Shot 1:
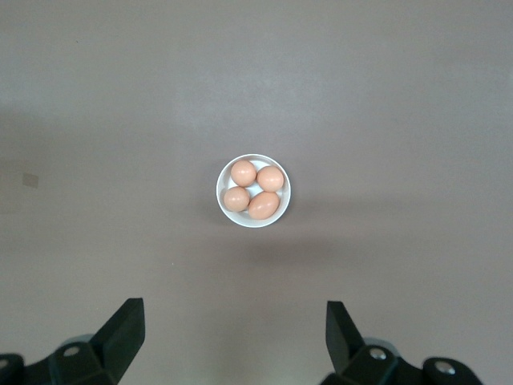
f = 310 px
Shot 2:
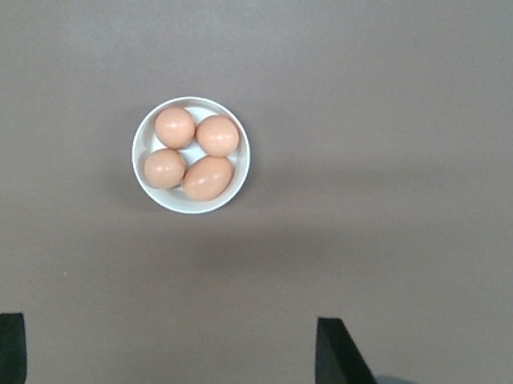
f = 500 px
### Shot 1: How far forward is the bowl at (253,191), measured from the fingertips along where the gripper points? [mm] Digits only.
360

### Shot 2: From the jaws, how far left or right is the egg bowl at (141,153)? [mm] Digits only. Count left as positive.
55

